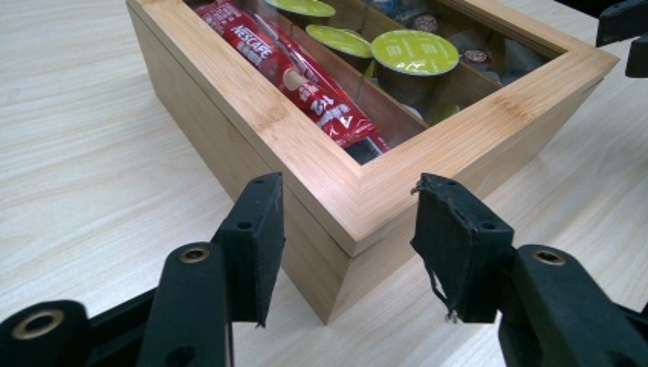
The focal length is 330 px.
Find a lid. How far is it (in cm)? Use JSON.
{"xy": [414, 52], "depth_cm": 19.9}
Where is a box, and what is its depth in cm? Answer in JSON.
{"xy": [252, 135], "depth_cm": 13.7}
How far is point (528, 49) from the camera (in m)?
0.224
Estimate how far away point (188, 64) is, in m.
0.165
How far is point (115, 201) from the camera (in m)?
0.205
